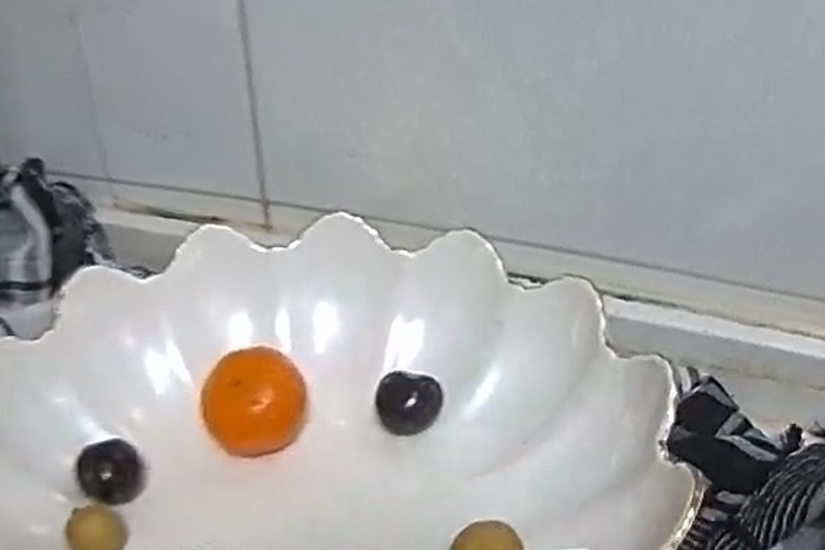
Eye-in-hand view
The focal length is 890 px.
For the orange fruit at pixel (251, 401), is its width over 7 centimeters?
No
What depth does the camera see the white scalloped bowl at? I need it in cm.
It's 34.8 centimeters away.
